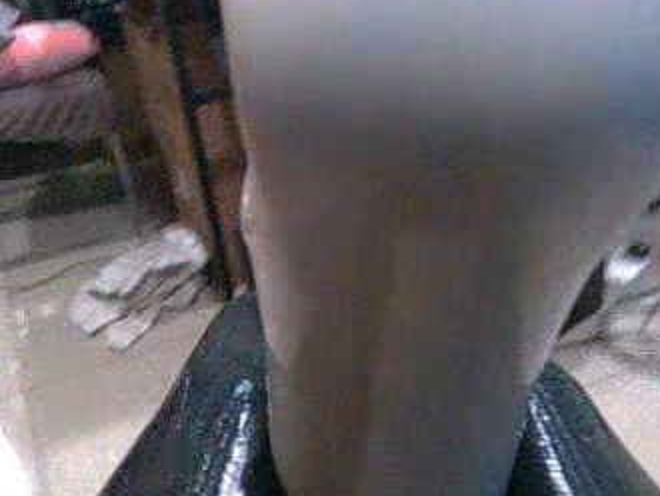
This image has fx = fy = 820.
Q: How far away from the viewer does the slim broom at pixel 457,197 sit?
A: 2.4 inches.
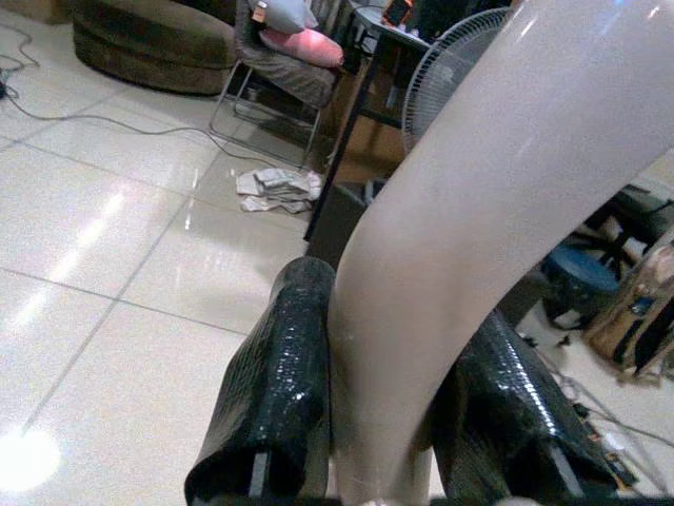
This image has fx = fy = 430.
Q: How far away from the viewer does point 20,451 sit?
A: 25.7 inches.
